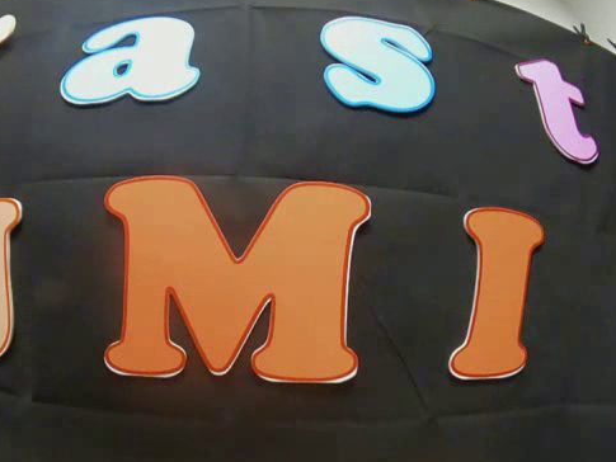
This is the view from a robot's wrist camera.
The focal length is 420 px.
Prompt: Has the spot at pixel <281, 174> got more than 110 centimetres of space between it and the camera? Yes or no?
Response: no

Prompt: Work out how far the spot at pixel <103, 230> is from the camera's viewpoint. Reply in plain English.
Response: Roughly 49.9 centimetres.

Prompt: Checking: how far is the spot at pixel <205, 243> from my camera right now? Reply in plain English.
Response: Estimated at 50.4 centimetres.

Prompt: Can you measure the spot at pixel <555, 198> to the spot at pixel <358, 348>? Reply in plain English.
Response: approx 44.3 centimetres

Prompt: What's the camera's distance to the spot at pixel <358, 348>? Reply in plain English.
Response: That's 52.0 centimetres.

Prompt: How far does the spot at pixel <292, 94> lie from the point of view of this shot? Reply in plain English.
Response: Maybe 55.8 centimetres.

